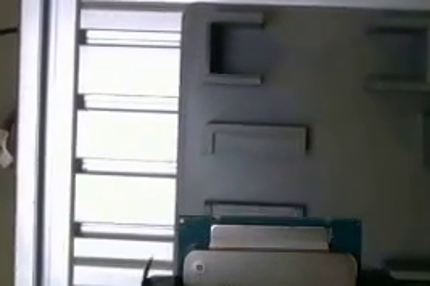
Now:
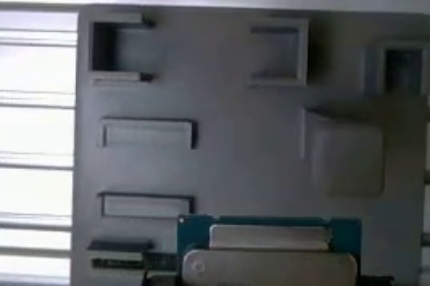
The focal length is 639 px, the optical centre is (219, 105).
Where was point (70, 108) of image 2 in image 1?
[173, 112]
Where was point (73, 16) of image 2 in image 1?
[176, 16]
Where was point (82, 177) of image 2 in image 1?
[187, 185]
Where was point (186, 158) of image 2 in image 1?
[298, 164]
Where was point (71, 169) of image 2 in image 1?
[174, 176]
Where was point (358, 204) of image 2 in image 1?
out of view
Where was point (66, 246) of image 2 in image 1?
[167, 257]
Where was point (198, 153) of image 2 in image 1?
[311, 159]
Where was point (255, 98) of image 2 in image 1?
[369, 102]
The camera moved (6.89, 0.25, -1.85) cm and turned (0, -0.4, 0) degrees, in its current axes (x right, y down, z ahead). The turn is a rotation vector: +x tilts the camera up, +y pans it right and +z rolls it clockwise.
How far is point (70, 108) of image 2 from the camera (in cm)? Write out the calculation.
In image 1: (173, 112)
Lens distortion: small
Without the rotation = (173, 112) rotated by (0, 0.4, 0) degrees = (177, 112)
Shift in x = 177 - 70 = 107 px
Pixels from centre = 177 - 219 = -42 px
Depth = (focal length * move right - pixels from centre * move ahead) / shift = (639 * 6.89 - (-42) * (-1.85)) / 107 = (4402.71 - 77.7) / 107 = 4325.01 / 107 = 40.4 cm
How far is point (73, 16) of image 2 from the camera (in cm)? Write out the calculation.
In image 1: (176, 16)
Lens distortion: small
Without the rotation = (176, 16) rotated by (0, 0.4, 0) degrees = (180, 16)
Shift in x = 180 - 73 = 107 px
Pixels from centre = 180 - 219 = -39 px
Depth = (focal length * move right - pixels from centre * move ahead) / shift = (639 * 6.89 - (-39) * (-1.85)) / 107 = (4402.71 - 72.15) / 107 = 4330.56 / 107 = 40.5 cm
